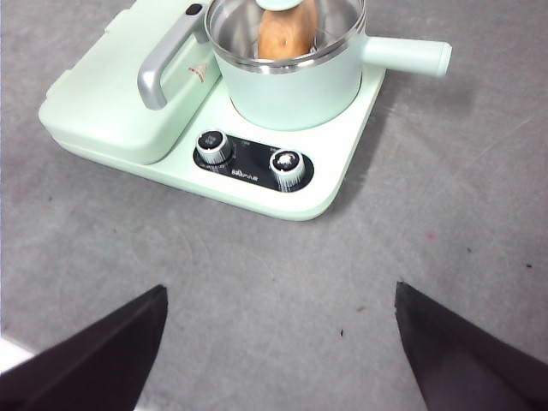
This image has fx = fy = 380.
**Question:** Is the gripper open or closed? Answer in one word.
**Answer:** Open

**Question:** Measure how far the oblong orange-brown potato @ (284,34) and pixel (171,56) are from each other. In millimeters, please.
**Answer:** roughly 122 millimeters

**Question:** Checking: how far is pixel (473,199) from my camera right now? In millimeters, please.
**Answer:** roughly 406 millimeters

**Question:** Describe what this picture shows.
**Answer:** A pale green cooking appliance with two control knobs holds a pot with an orange-brown, potato-like item in it, while two dark gripper fingers show at the bottom edge.

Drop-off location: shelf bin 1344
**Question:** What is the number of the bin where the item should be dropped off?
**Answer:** Bin 1344

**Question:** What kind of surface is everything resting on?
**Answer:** It is a dark grey surface with small specks on it.

